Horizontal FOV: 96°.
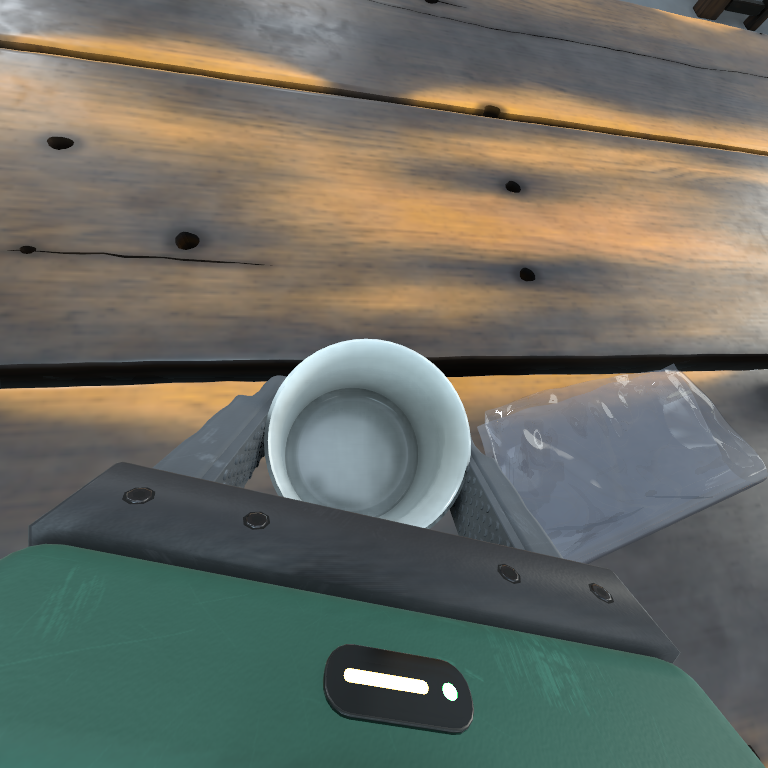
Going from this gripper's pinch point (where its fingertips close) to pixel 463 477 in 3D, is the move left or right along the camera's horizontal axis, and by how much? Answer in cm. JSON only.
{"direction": "right", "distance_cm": 4.2}

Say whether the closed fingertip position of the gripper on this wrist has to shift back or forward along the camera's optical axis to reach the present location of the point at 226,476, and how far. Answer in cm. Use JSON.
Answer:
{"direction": "back", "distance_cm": 9.1}

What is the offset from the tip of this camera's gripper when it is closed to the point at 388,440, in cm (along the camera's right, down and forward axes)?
(1.3, 1.6, 2.6)

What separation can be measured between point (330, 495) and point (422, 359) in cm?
9.9

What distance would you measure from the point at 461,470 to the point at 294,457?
3.98 inches

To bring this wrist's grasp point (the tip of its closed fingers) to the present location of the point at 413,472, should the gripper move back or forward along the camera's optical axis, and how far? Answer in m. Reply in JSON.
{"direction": "forward", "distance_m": 0.021}

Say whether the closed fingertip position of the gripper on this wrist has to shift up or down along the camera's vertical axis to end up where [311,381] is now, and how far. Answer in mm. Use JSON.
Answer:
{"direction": "up", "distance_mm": 20}

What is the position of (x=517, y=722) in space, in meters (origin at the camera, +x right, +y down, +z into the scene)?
(0.017, 0.042, 0.043)

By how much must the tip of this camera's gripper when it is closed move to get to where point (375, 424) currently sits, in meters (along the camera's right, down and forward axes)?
(0.005, 0.006, 0.027)

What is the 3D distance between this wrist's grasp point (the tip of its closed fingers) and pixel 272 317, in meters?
0.175

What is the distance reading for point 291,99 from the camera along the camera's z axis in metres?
0.390

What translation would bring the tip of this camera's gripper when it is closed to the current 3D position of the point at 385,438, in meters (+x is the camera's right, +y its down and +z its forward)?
(0.011, 0.014, 0.026)

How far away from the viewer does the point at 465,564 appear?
0.068 m

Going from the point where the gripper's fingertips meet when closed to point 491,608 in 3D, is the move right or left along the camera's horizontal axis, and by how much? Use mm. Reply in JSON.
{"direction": "right", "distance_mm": 28}

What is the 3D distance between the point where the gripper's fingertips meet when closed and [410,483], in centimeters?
5.1

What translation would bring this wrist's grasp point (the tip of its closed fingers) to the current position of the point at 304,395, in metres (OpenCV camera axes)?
(-0.031, -0.013, -0.009)

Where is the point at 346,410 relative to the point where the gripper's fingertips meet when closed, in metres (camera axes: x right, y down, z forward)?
(-0.013, -0.003, 0.026)

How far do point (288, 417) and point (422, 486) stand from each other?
0.252 feet

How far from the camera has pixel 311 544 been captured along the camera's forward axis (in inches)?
2.42

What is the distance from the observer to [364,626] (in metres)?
0.049
